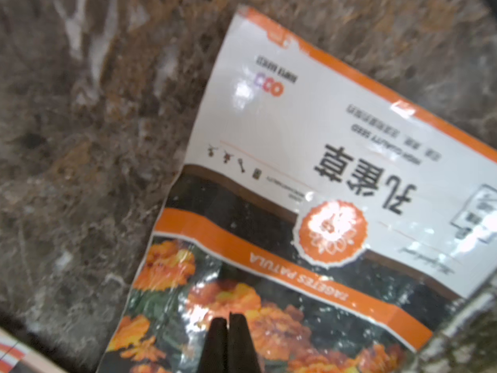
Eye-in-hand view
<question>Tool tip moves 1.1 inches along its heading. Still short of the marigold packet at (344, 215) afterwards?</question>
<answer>nope</answer>
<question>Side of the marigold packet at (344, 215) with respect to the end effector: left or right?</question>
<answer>right</answer>
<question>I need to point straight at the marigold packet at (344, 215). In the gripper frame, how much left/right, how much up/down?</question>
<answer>right by 1.5 inches, up by 1.5 inches</answer>
